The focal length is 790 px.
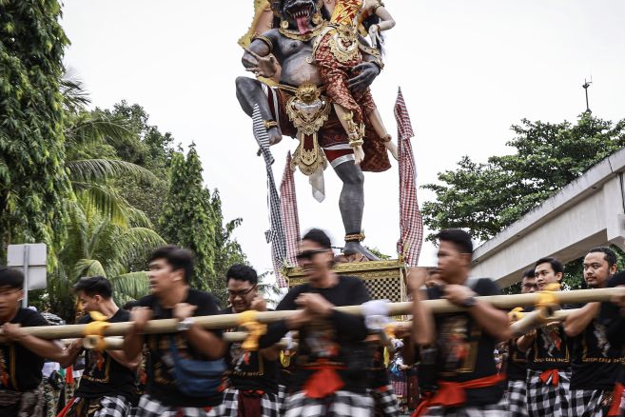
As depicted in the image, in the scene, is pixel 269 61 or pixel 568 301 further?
pixel 269 61

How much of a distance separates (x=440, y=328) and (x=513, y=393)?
9.00 ft

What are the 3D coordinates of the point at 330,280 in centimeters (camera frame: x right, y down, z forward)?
(11, 45, 492)

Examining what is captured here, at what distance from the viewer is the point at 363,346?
4.64 meters

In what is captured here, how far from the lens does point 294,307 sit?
5074 mm

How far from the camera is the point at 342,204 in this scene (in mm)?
10055

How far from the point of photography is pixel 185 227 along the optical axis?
3180 cm

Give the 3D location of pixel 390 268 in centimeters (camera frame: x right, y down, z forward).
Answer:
(92, 71, 928)

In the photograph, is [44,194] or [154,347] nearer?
[154,347]

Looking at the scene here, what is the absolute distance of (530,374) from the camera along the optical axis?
22.9 feet

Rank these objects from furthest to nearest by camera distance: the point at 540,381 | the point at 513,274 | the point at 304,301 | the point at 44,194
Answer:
1. the point at 513,274
2. the point at 44,194
3. the point at 540,381
4. the point at 304,301

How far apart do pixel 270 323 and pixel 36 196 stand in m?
11.7

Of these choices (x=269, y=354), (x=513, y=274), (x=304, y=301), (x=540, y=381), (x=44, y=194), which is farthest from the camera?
(x=513, y=274)

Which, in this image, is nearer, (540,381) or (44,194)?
(540,381)

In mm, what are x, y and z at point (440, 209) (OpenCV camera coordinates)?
(5406, 59, 33142)

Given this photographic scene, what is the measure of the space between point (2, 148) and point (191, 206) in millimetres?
17024

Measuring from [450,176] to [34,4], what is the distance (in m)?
21.6

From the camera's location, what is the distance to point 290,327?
4680mm

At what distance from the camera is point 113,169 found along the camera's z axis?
2259cm

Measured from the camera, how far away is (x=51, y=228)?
16.3 m

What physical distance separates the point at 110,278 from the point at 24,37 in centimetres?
1171

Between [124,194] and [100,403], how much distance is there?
29.6m

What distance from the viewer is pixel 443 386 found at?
14.5ft
